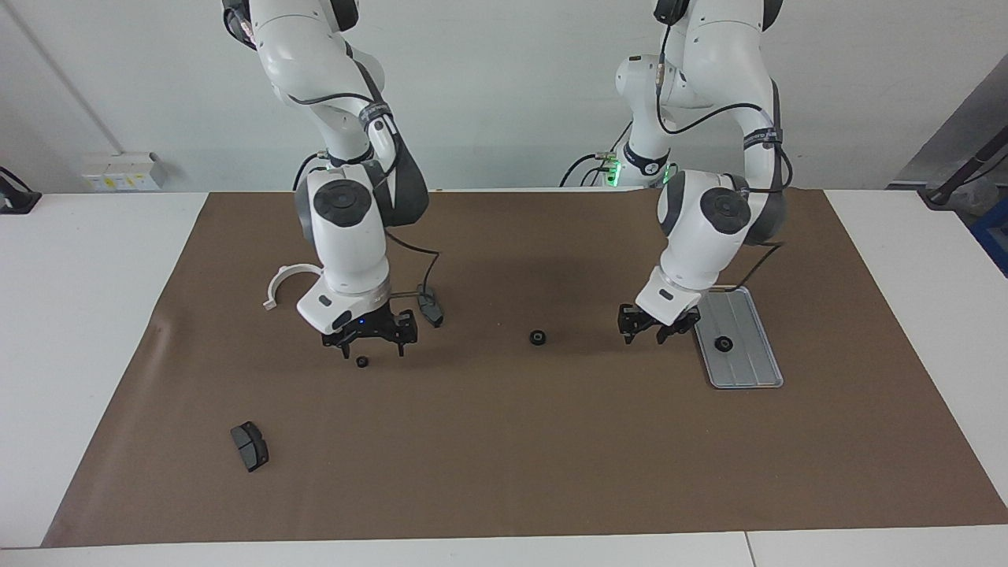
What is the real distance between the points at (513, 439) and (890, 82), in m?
1.95
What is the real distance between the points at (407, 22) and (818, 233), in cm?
132.0
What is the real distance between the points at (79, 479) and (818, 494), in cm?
125.4
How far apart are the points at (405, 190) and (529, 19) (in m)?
1.13
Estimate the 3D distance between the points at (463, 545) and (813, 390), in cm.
71.9
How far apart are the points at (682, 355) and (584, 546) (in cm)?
41.2
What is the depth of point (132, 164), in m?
1.84
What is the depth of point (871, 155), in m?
2.04
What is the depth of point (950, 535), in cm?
79.8
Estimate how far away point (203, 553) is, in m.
0.76
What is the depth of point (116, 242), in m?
1.12
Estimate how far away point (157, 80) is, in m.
1.62
